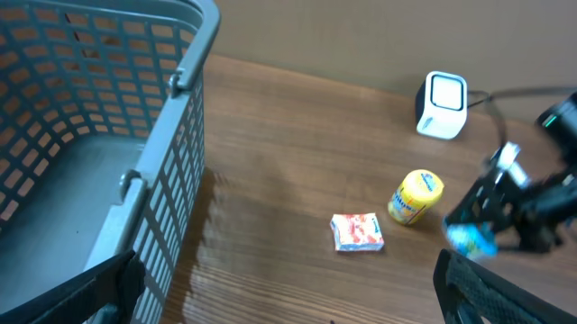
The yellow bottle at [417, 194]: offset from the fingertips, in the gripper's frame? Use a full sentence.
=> The TCP reaches the yellow bottle at [417, 194] after a tool-frame translation of 19.2 cm right, 16.2 cm down and 29.9 cm forward.
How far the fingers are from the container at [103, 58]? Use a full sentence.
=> The container at [103, 58] is located 42.0 cm from the end effector's fingertips.
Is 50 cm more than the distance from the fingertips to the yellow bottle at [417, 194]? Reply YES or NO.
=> YES.
